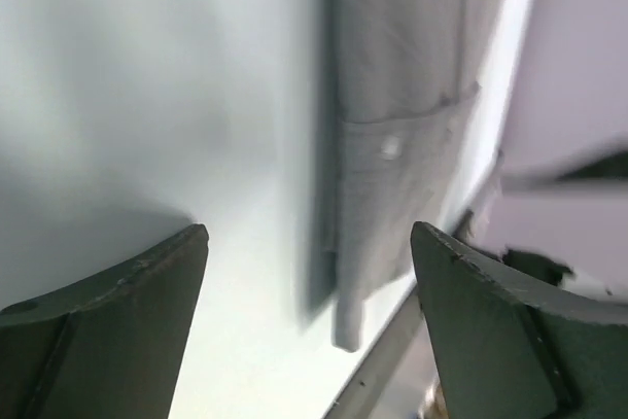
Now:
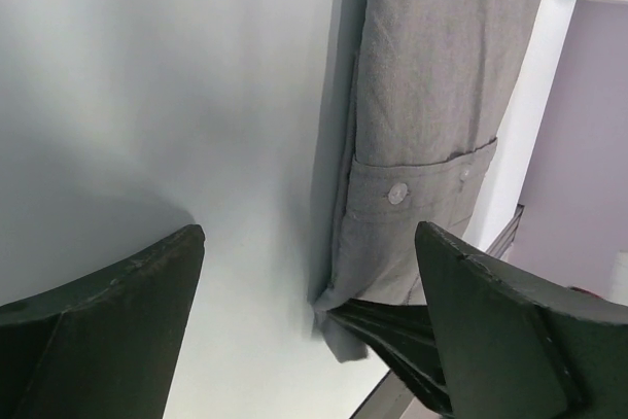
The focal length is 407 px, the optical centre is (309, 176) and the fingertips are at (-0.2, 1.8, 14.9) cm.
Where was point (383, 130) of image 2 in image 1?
[371, 85]
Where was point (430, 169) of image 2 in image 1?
[420, 120]
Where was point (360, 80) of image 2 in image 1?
[342, 36]
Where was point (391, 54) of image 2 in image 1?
[371, 4]
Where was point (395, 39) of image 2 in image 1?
out of view
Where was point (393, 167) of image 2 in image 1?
[384, 122]
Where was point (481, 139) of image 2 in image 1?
[465, 85]
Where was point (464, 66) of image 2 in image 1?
[446, 10]
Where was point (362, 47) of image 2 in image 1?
[340, 1]
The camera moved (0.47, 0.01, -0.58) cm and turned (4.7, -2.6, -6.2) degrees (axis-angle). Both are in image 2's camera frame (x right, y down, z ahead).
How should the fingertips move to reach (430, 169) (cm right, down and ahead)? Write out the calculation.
In image 1: (420, 120)
Lens distortion: small, but the shift is too small to rely on once the turn is undone
Depth by eye ≈ 23.5 cm
Right of the camera = (x - centre x) × depth / focal length = (430 - 309) × 23.5 / 407 = 7.0 cm
Down from the camera = (y - centre y) × depth / focal length = (169 - 176) × 23.5 / 407 = -0.4 cm
Offset = (right, down, depth) - fingertips = (7.0, -0.4, 23.5) - (-0.2, 1.8, 14.9) = (7.2, -2.2, 8.6) cm
Would the fingertips close on that exact spot? no
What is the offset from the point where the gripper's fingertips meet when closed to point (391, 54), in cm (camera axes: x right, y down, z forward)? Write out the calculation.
In image 1: (371, 4)
Lens distortion: small
Corrected for the turn = (371, 4) rotated by (-4.7, 2.6, 6.2) degrees = (404, 49)
Shift in x = 404 - 391 = 13 px
Pixels from centre = 404 - 309 = 95 px
Depth = (focal length × move right - pixels from centre × move ahead) / shift = (407 × 0.47 - 95 × (-0.58)) / 13 = (191.29 - (-55.1)) / 13 = 246.39 / 13 = 19.0 cm
Right of the camera = (x - centre x) × depth / focal length = (391 - 309) × 19.0 / 407 = 3.8 cm
Down from the camera = (y - centre y) × depth / focal length = (54 - 176) × 19.0 / 407 = -5.7 cm
Offset = (right, down, depth) - fingertips = (3.8, -5.7, 19.0) - (-0.2, 1.8, 14.9) = (4.0, -7.5, 4.1) cm
Would the fingertips close on that exact spot? no
